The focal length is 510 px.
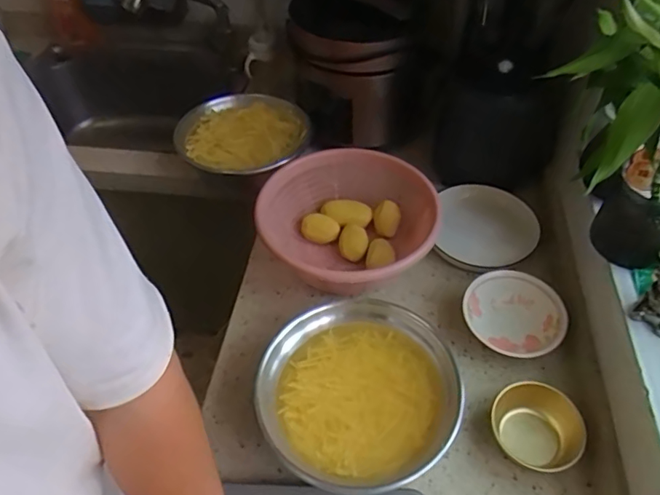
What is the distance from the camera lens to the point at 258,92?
1.081 meters

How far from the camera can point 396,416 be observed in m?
0.645

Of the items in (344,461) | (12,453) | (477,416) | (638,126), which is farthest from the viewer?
(477,416)

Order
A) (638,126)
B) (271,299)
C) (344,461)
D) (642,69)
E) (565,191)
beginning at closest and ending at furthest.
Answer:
(638,126) → (642,69) → (344,461) → (271,299) → (565,191)

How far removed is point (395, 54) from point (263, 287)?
0.459 meters

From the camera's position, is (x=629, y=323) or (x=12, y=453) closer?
(x=12, y=453)

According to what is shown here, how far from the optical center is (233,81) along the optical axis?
50.77 inches

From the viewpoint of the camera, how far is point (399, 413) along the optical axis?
0.648 meters

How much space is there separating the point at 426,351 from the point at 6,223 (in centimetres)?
54.8

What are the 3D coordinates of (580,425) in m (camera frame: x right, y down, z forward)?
(0.321, 0.228, 0.633)

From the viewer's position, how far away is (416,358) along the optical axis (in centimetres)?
69.6

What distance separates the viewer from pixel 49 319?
292 millimetres

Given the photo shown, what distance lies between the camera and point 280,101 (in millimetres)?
1050

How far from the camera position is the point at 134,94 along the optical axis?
4.399ft

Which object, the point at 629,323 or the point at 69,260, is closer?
the point at 69,260

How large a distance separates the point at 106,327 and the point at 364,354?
0.425m

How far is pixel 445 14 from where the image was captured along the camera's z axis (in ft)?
2.993

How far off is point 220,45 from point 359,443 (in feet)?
3.323

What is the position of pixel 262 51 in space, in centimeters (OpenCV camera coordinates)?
(-13.4, -39.4, 104.9)

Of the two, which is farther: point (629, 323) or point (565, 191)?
point (565, 191)

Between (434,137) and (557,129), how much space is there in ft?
1.057

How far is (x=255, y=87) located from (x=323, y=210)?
13.83 inches

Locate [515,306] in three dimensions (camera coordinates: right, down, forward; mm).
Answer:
(291, 93, 783)
